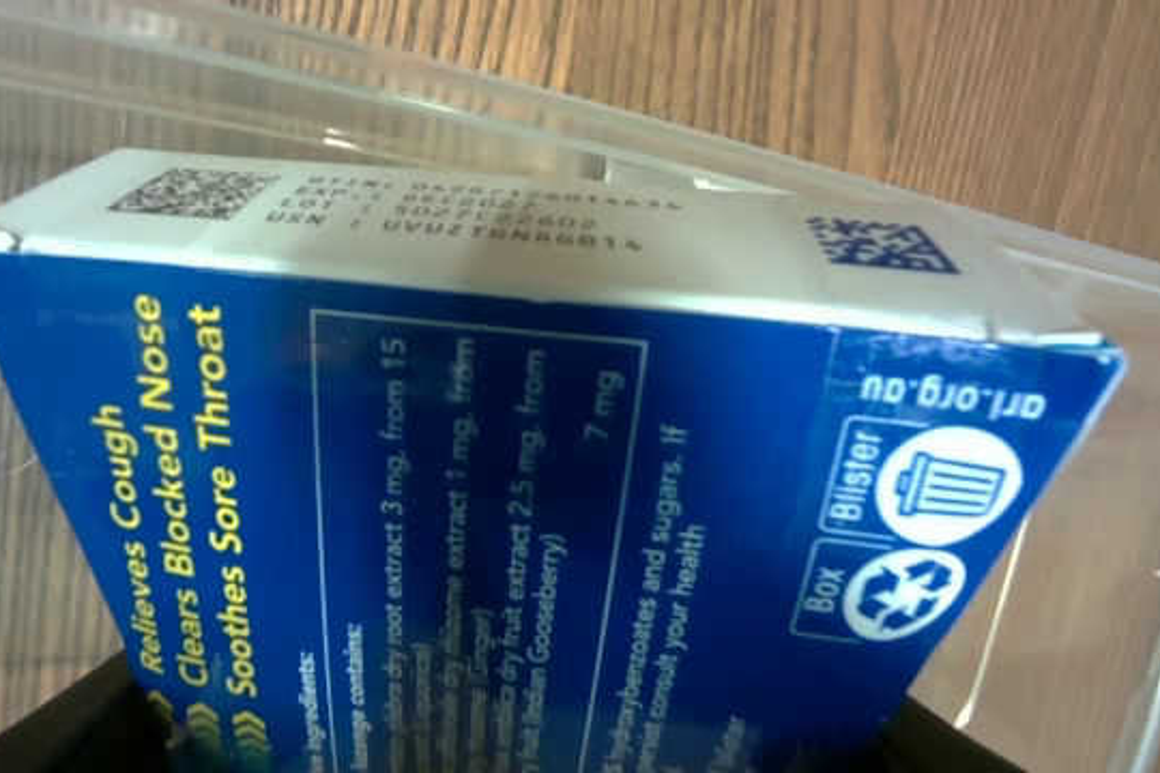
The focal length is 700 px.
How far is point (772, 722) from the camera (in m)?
0.062
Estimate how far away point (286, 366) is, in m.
0.048
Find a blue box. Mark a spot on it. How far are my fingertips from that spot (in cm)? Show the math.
Where the fingertips would meet: pixel (480, 639), depth ≈ 9.5 cm
Blue box: pixel (553, 464), depth ≈ 5.0 cm
Forward = object depth - fingertip depth = 5.0 - 9.5 = -4.5 cm
Right of the fingertips ≈ 0.5 cm
Down from the fingertips ≈ -2.9 cm
Straight-line distance = √(forward² + right² + down²) = √((-4.5)² + 0.5² + (-2.9)²) = 5.4 cm
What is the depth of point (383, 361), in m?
0.047
